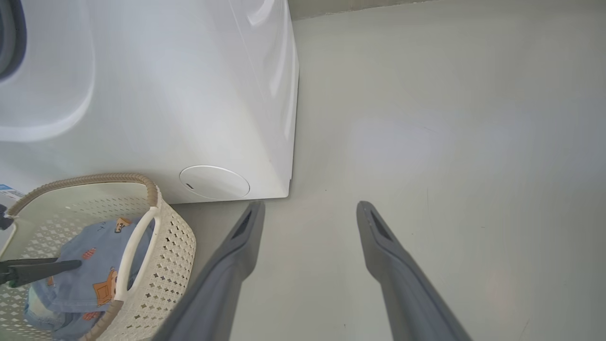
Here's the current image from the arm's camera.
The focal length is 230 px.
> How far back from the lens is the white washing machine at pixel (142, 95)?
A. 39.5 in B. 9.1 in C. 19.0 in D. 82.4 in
B. 9.1 in
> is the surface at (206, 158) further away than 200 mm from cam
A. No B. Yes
B. Yes
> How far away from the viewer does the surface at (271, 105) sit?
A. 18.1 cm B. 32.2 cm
B. 32.2 cm
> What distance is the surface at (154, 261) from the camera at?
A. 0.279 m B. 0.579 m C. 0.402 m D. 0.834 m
A. 0.279 m
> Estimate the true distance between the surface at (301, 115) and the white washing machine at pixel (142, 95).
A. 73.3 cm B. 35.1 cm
B. 35.1 cm
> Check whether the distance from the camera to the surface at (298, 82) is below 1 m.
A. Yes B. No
A. Yes
